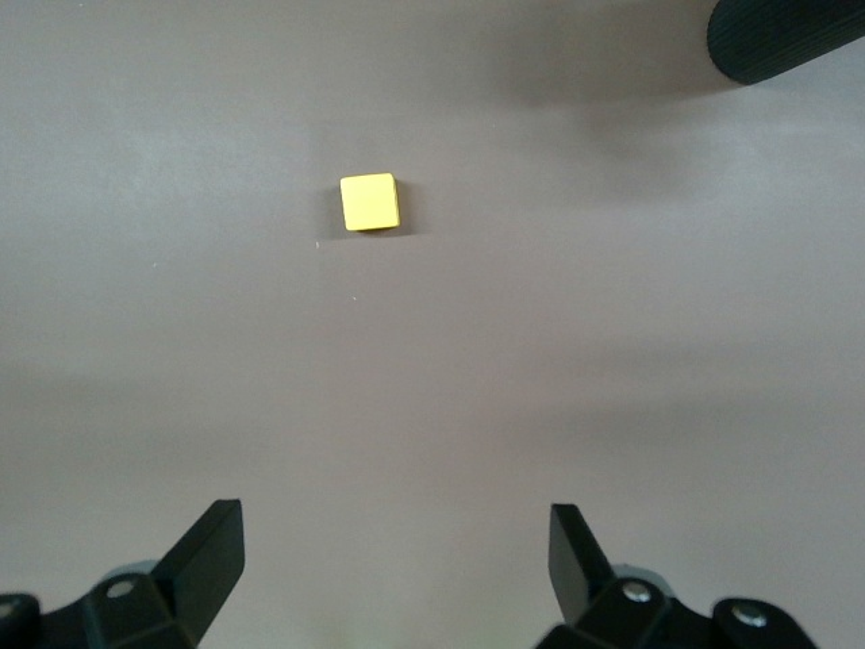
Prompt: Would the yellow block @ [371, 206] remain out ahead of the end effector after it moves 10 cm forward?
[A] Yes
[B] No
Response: A

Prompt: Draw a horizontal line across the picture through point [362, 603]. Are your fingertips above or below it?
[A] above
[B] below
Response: A

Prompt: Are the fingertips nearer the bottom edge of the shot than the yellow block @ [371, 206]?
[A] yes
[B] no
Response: A

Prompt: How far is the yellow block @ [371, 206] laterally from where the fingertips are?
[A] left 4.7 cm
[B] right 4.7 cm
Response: A

